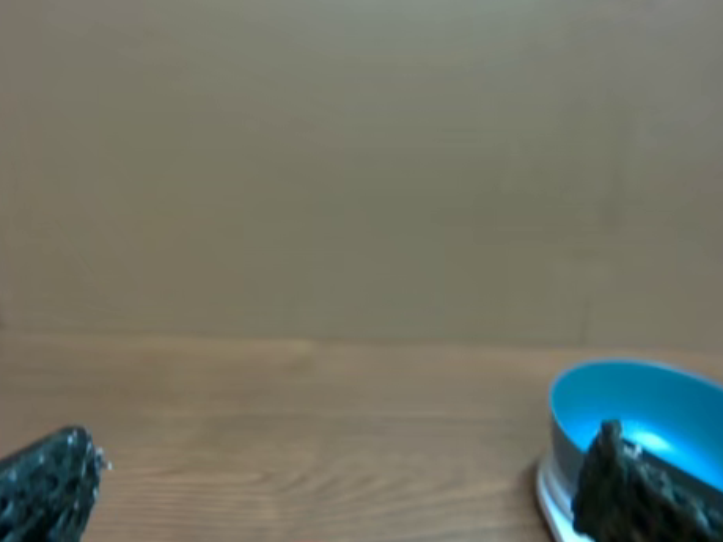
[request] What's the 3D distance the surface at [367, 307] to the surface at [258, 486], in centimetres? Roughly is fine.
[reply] Approximately 29 centimetres
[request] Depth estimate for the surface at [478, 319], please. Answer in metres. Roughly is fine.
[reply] Approximately 0.69 metres
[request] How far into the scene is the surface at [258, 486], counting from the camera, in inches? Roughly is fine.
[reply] Approximately 18 inches
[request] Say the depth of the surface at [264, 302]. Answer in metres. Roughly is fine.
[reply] Approximately 0.68 metres
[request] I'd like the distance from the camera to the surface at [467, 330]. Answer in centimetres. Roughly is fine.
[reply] Approximately 69 centimetres
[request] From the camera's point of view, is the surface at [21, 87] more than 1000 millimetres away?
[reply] No
